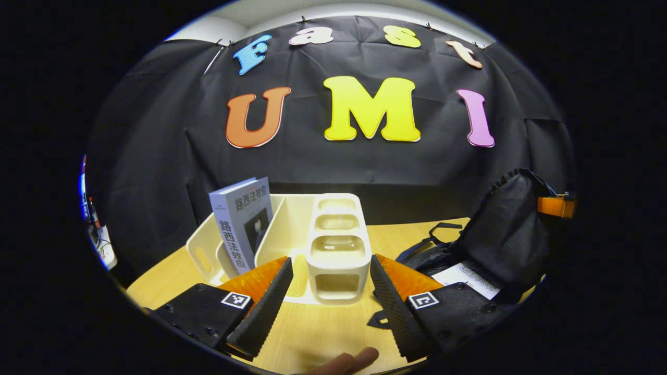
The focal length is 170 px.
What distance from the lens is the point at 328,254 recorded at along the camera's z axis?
24.1 cm

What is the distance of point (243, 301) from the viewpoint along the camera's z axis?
0.06 metres

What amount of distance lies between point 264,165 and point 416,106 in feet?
2.04

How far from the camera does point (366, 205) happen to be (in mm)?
581

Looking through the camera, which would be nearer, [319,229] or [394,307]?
[394,307]

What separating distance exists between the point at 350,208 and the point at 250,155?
471 millimetres

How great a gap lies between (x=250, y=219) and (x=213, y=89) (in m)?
0.83

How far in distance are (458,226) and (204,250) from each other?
2.584ft

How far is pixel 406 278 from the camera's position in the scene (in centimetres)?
9.1

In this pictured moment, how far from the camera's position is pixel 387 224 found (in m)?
0.60

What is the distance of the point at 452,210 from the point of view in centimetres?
53.9

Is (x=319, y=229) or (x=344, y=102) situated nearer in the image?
(x=319, y=229)

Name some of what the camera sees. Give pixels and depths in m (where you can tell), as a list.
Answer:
- yellow wooden table (323, 333)
- schoolbag (503, 239)
- cream bookshelf (337, 245): 0.270 m
- white book (466, 272)
- grey book (242, 221): 0.243 m

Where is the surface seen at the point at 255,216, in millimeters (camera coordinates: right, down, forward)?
(-149, 58, 288)

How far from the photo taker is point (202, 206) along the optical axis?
0.65 meters

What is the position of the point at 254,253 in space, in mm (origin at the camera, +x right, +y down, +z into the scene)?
(-148, 137, 266)

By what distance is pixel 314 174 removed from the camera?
1.889ft

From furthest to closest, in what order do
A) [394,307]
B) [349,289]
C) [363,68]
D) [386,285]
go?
[363,68]
[349,289]
[386,285]
[394,307]
